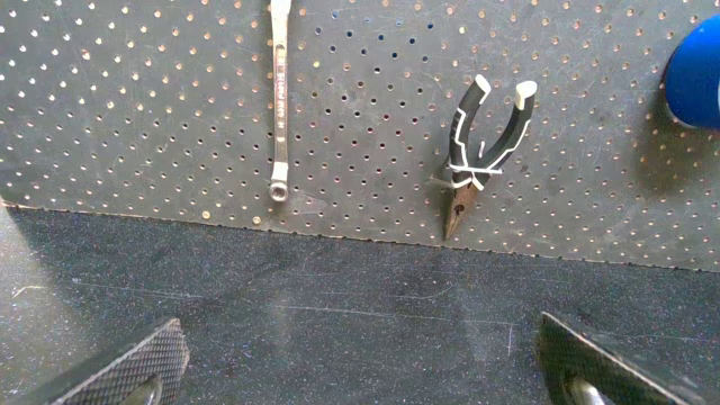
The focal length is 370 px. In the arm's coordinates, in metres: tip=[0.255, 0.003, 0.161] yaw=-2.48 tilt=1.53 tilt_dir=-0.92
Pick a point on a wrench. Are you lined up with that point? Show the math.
Wrench: at (278, 101)
Going straight down, the gripper lands: below the image
Error right in the image ~ -0.077 m
Error up in the image ~ 0.240 m
Image right, in the arm's axes = (cos(yaw), sin(yaw)) = (cos(-2.48), sin(-2.48)) = (-0.789, -0.614)
Image up, in the arm's axes = (-sin(yaw), cos(yaw)) = (0.614, -0.789)
Move = error right * image right + error up * image up = -0.077 * (-0.789, -0.614) + 0.240 * (0.614, -0.789) = (0.208, -0.142) m
Goal = tip + move = (0.255, 0.003) + (0.208, -0.142) = (0.463, -0.139) m
Distance to move = sqrt(0.208**2 + (-0.142)**2) = 0.252 m
Lined up (within 0.02 m)? 0.252 >= 0.02, so no
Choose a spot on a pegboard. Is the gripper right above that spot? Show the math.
Pegboard: at (135, 113)
Going straight down, the gripper lands: below the image
Error right in the image ~ -0.207 m
Error up in the image ~ 0.245 m
Image right, in the arm's axes = (cos(yaw), sin(yaw)) = (cos(-2.48), sin(-2.48)) = (-0.789, -0.614)
Image up, in the arm's axes = (-sin(yaw), cos(yaw)) = (0.614, -0.789)
Move = error right * image right + error up * image up = -0.207 * (-0.789, -0.614) + 0.245 * (0.614, -0.789) = (0.314, -0.066) m
Goal = tip + move = (0.255, 0.003) + (0.314, -0.066) = (0.569, -0.063) m
Distance to move = sqrt(0.314**2 + (-0.066)**2) = 0.321 m
Lined up (within 0.02 m)? 0.321 >= 0.02, so no
